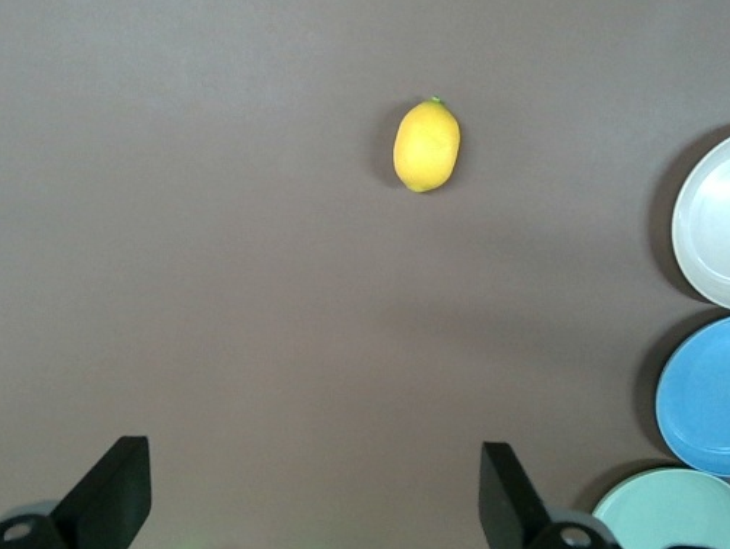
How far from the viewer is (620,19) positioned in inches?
21.87

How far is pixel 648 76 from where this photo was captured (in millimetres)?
569

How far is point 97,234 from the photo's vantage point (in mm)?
609

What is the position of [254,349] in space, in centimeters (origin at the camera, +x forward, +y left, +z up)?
(64.3, 12.6, -8.5)

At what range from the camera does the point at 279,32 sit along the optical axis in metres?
0.557

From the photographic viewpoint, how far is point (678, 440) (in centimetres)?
65.7

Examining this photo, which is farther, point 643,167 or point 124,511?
point 643,167

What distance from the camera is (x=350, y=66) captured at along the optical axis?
56.6 cm

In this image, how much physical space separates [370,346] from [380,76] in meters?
0.293

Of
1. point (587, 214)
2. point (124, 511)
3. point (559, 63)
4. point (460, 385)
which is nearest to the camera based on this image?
point (124, 511)

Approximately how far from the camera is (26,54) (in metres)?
0.561

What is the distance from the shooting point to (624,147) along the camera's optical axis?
1.928 feet

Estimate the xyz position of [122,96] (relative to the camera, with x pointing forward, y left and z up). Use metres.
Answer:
(0.572, 0.253, 0.185)

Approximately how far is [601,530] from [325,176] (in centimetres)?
51.0

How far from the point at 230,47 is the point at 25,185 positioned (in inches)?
10.62

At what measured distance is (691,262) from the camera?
1.971 ft

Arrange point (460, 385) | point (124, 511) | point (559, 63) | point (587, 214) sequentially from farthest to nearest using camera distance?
point (460, 385), point (587, 214), point (559, 63), point (124, 511)

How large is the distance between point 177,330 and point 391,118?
33.5 cm

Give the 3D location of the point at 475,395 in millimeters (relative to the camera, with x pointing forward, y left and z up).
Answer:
(658, -127, -140)

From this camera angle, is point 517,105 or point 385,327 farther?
point 385,327

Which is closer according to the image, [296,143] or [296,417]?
[296,143]

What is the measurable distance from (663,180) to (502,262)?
0.188 m

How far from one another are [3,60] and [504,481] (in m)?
0.651
